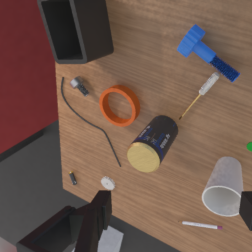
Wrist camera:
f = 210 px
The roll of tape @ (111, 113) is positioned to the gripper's left.
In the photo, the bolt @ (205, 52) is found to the right of the gripper.
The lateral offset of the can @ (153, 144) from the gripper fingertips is 1.7 centimetres to the left.
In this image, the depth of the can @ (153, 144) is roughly 37.5 centimetres.
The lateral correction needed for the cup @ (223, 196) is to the right.
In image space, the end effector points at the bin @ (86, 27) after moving up.
